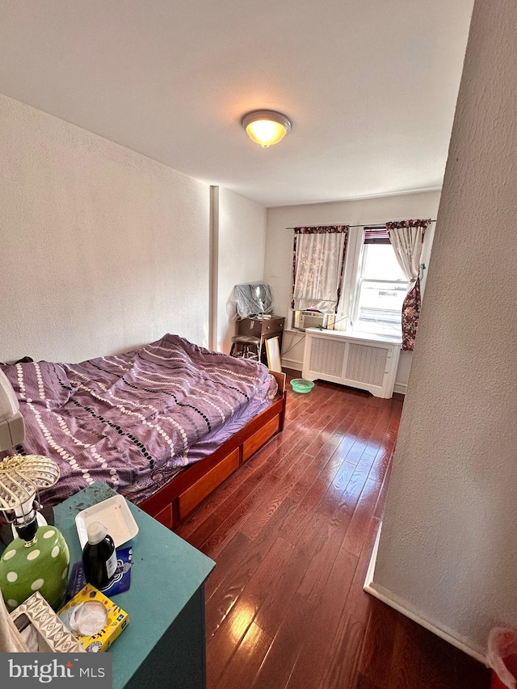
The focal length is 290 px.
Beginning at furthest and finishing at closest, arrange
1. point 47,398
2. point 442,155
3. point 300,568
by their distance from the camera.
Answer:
point 442,155, point 47,398, point 300,568

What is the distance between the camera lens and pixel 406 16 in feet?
3.65

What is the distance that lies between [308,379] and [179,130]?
9.90 ft

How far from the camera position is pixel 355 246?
3646mm

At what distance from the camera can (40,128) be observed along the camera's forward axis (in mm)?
1903

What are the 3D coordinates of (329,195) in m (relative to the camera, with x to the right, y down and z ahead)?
(0.86, -1.79, 3.45)

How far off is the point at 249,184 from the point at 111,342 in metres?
2.22

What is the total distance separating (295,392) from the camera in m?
3.56

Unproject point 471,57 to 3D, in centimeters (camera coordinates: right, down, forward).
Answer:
(62, -83, 83)

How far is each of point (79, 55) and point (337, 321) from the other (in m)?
3.36

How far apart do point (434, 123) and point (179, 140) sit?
176 cm

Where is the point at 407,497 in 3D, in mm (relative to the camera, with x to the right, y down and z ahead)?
(609, 624, 1171)

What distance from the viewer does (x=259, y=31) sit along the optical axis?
1.20 m

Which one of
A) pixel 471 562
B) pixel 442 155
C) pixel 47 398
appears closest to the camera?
pixel 471 562

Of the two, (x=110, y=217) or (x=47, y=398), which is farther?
(x=110, y=217)

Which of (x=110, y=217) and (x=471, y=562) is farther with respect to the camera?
(x=110, y=217)

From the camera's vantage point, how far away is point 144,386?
2.12 meters

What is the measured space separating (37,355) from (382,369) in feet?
11.0

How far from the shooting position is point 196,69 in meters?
1.43

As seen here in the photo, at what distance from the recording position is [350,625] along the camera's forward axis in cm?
121

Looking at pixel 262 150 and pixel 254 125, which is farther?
pixel 262 150

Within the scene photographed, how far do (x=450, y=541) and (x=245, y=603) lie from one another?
35.5 inches

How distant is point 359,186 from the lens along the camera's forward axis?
3.06 m
